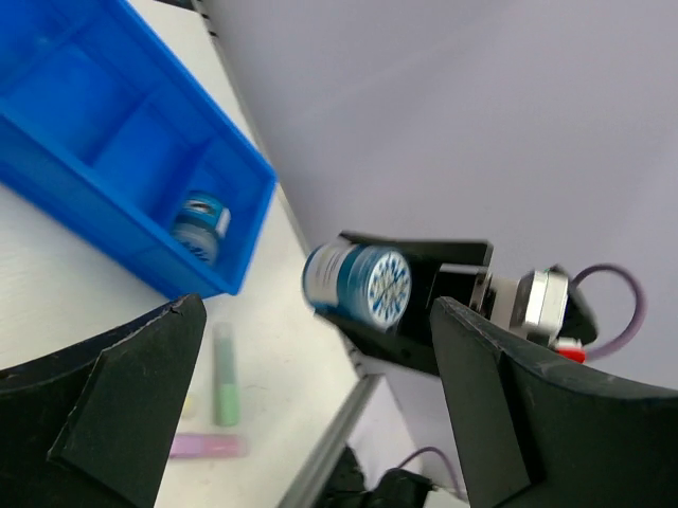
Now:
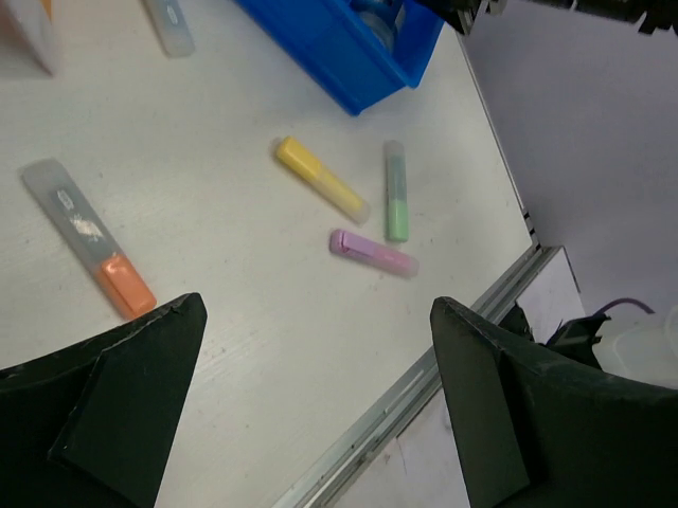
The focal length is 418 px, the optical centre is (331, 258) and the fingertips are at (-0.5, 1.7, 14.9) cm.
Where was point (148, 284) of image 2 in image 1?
out of view
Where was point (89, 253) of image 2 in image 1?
out of view
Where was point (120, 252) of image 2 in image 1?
out of view
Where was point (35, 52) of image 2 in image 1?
out of view
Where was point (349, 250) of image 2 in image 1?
[175, 455]
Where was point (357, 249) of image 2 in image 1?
[184, 452]
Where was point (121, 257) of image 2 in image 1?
out of view
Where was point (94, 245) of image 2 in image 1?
out of view
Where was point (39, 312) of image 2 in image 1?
out of view
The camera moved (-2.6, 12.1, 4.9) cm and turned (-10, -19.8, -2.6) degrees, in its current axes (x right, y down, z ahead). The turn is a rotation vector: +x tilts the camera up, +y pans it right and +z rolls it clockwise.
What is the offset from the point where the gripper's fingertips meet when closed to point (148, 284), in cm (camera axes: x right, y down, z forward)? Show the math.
Match in image 1: out of view, so can't triangulate
Depth by eye ≈ 30.4 cm
Right of the camera = (x − centre x) × depth / focal length = (148 − 331) × 30.4 / 418 = -13.3 cm
Down from the camera = (y − centre y) × depth / focal length = (284 − 258) × 30.4 / 418 = 1.9 cm
From the fingertips = (right, down, depth) − fingertips = (-13.3, 1.9, 30.4) − (-0.5, 1.7, 14.9) = (-12.8, 0.2, 15.5) cm
Between the fingers? no
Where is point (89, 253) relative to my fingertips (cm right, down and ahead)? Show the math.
Match in image 1: out of view, so can't triangulate
Depth by eye ≈ 27.3 cm
Right of the camera ≈ -16.0 cm
Down from the camera ≈ -0.3 cm
From the fingertips = (right, down, depth) − fingertips = (-16.0, -0.3, 27.3) − (-0.5, 1.7, 14.9) = (-15.5, -2.0, 12.4) cm
Between the fingers? no
